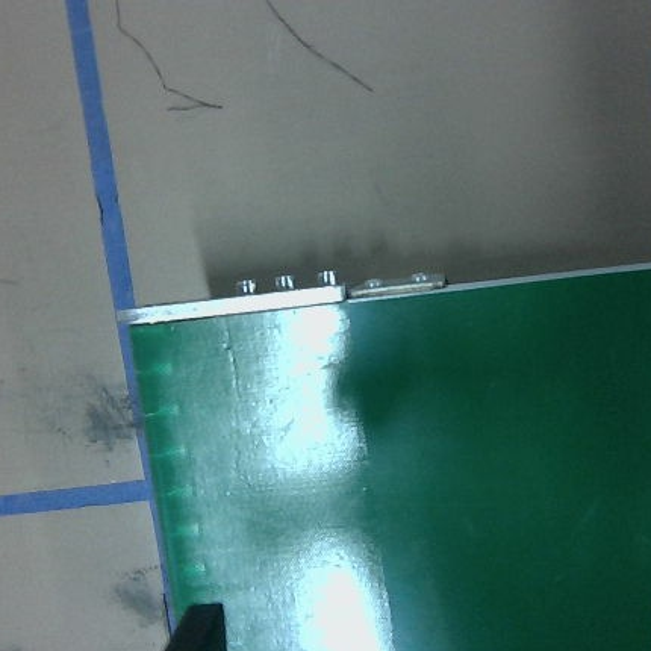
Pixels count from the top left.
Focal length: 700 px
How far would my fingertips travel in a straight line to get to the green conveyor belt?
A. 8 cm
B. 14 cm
A
